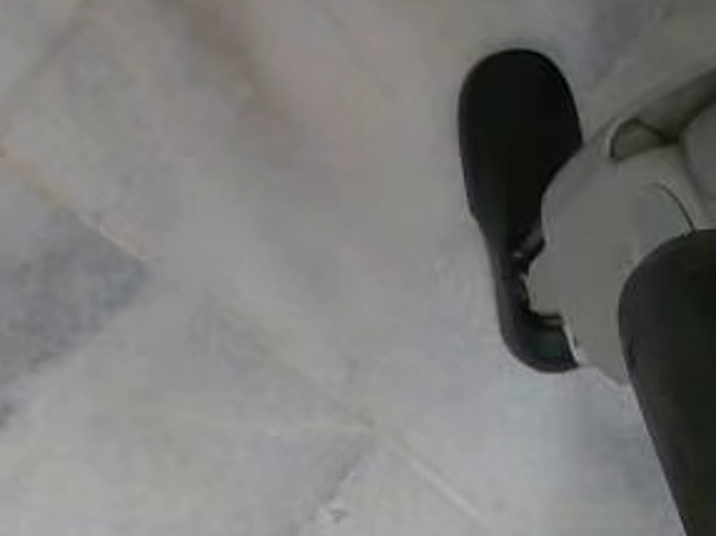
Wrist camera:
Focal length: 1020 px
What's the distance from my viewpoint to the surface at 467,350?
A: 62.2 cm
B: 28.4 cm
A: 62.2 cm
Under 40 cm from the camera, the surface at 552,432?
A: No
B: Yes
A: No
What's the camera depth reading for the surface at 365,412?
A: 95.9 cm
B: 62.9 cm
B: 62.9 cm
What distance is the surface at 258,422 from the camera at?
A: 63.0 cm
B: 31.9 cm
A: 63.0 cm
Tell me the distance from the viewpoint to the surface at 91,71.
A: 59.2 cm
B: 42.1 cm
A: 59.2 cm
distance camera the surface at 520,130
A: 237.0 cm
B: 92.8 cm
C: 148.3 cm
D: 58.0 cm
D: 58.0 cm
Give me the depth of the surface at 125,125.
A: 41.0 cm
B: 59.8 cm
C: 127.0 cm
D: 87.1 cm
B: 59.8 cm
